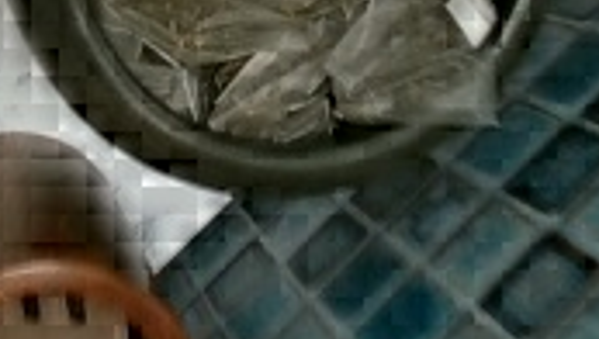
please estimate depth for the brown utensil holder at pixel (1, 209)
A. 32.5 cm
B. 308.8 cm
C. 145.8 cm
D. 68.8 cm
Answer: A. 32.5 cm
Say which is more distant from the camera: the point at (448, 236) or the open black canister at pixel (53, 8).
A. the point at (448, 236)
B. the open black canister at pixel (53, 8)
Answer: A. the point at (448, 236)
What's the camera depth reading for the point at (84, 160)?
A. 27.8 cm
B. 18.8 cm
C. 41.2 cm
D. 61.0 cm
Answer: C. 41.2 cm
